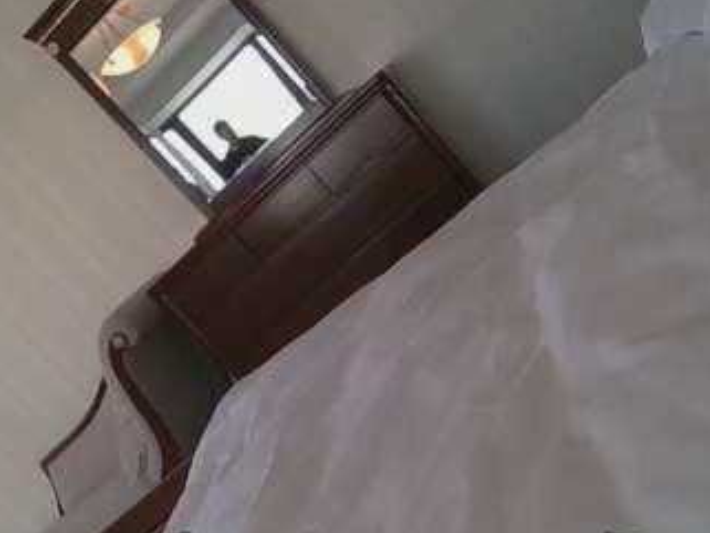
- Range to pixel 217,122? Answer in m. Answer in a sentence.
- The distance from the camera to pixel 217,122 comes out to 3.52 m.
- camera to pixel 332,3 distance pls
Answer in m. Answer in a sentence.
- Seen from the camera, pixel 332,3 lies at a depth of 3.39 m.
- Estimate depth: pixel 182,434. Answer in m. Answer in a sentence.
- The camera sees pixel 182,434 at a depth of 3.14 m.
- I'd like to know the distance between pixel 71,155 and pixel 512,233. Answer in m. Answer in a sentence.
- Pixel 512,233 lies at a distance from pixel 71,155 of about 2.88 m.
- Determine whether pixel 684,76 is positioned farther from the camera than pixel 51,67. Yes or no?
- No.
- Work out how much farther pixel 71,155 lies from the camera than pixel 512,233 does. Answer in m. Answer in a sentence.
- Depth-wise, pixel 71,155 exceeds pixel 512,233 by 2.50 m.
